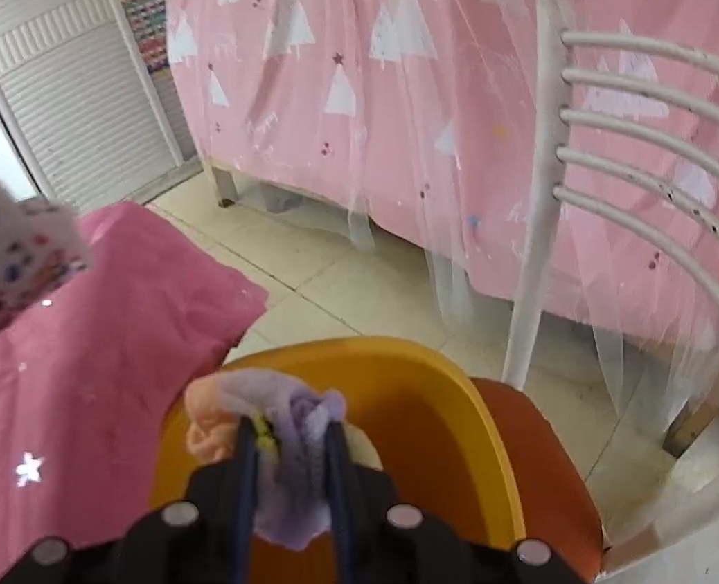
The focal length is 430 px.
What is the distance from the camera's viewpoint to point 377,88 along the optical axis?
975 millimetres

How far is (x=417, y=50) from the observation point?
841 millimetres

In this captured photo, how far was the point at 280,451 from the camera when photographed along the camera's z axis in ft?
0.350

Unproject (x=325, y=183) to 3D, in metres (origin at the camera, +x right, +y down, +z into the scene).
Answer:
(-0.092, -0.320, 1.231)

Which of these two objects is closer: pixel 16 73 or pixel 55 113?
pixel 16 73

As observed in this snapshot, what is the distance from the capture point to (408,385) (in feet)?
0.954

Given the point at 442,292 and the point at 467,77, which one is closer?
the point at 467,77

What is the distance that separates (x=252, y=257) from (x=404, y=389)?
1.311 meters

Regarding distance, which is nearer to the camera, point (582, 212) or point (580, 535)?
point (580, 535)

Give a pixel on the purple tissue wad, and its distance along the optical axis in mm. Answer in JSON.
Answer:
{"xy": [293, 446], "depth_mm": 107}

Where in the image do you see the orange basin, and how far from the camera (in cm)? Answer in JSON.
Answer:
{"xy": [421, 384], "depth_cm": 28.4}

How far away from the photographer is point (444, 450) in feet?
0.956

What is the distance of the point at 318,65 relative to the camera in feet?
3.457

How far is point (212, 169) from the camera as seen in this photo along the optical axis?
172.4 cm

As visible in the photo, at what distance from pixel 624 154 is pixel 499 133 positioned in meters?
0.265

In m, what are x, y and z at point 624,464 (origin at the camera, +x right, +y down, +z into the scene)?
(0.618, 0.360, 0.772)

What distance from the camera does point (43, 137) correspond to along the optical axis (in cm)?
156.0

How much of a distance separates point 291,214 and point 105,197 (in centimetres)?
111.1

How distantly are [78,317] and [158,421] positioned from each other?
0.228 ft
